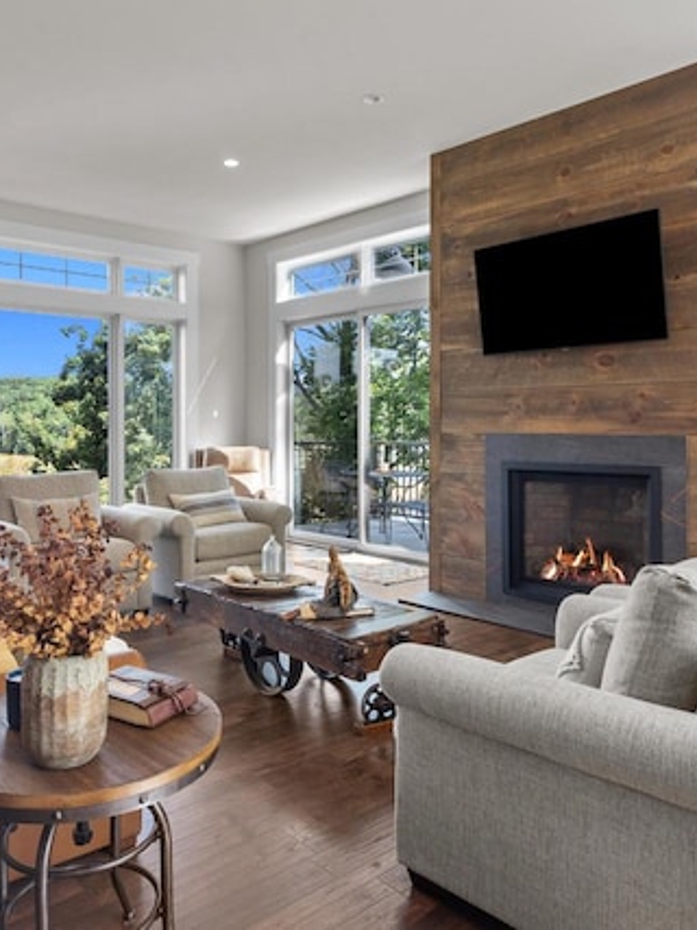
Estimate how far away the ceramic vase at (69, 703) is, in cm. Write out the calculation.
Endpoints: (63, 656), (63, 770)
Physical size ~ 22.1 cm
Size in pixels = 770 - 656 = 114 px
Focal length ~ 800 px
Distance = focal length * physical size / size in pixels = 800 * 22.1 / 114 = 155.1 cm
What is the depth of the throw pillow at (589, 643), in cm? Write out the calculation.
Endpoints: (618, 607), (594, 688)
Physical size ~ 20.7 cm
Size in pixels = sqrt((618 - 594)**2 + (688 - 607)**2) = 84 px
Distance = focal length * physical size / size in pixels = 800 * 20.7 / 84 = 197.1 cm
